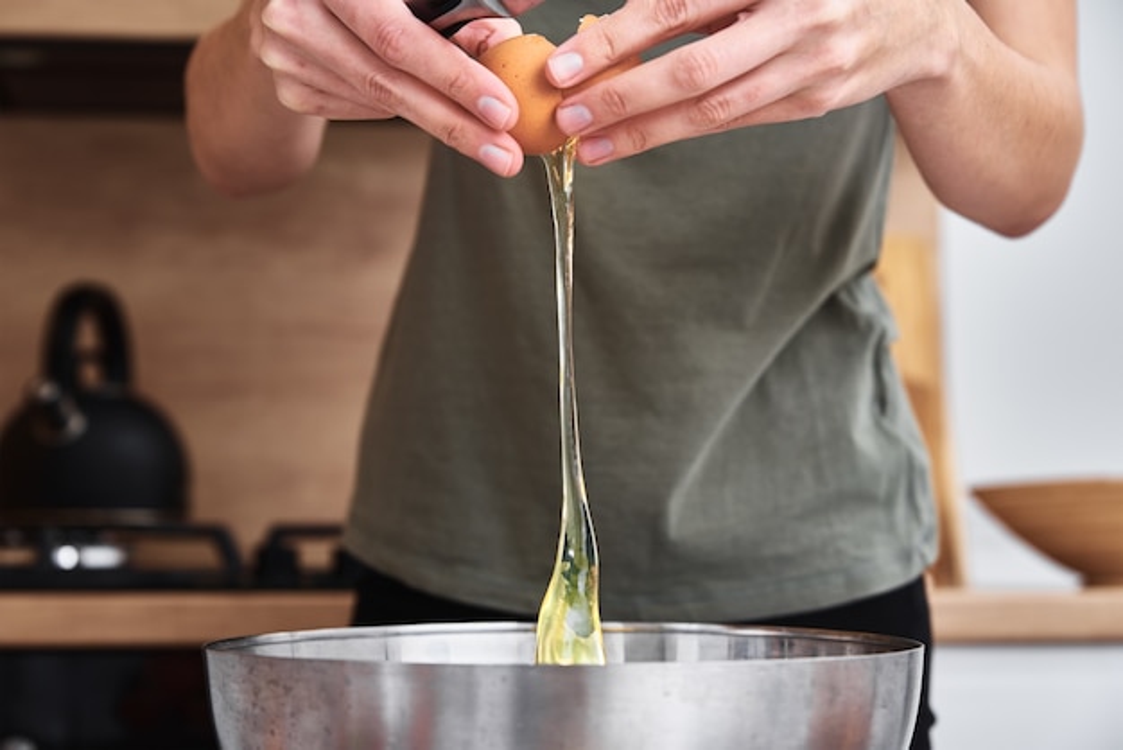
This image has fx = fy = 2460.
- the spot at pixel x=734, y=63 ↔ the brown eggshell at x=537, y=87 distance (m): 0.08
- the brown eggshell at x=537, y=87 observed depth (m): 0.96
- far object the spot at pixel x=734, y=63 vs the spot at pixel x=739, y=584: spot at pixel x=739, y=584
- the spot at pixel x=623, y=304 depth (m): 1.29
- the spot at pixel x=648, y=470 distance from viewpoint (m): 1.26
